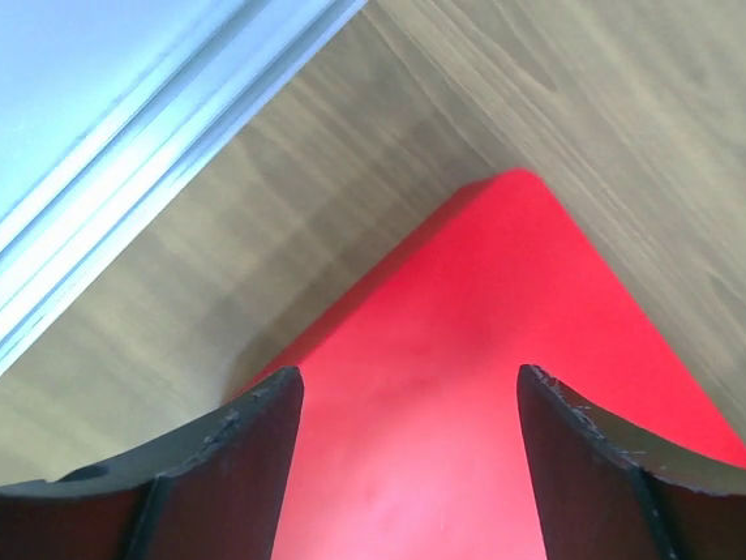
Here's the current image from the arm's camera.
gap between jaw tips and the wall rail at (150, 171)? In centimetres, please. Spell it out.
twenty centimetres

